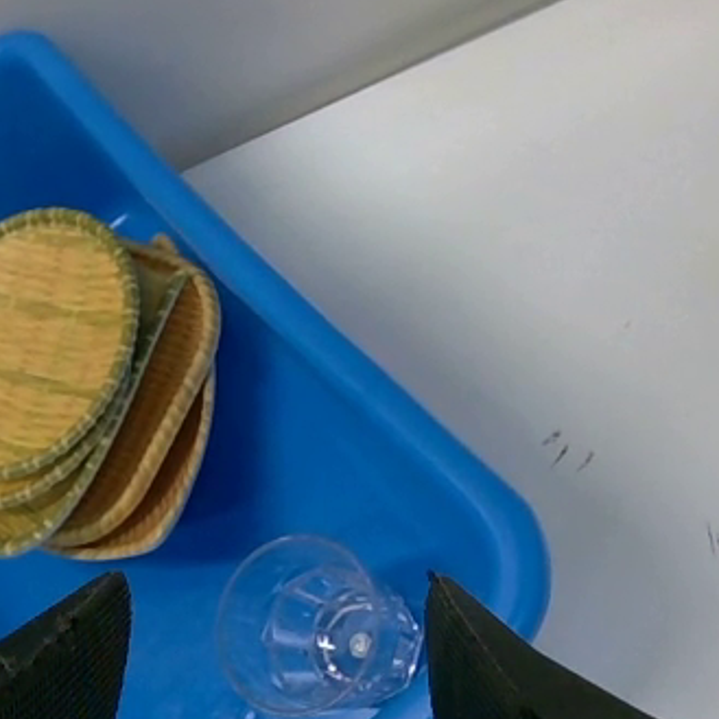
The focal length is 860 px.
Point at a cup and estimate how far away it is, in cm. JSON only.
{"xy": [322, 623], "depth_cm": 44.0}
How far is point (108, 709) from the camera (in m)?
0.136
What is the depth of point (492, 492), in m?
0.318
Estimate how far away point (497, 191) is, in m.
0.519
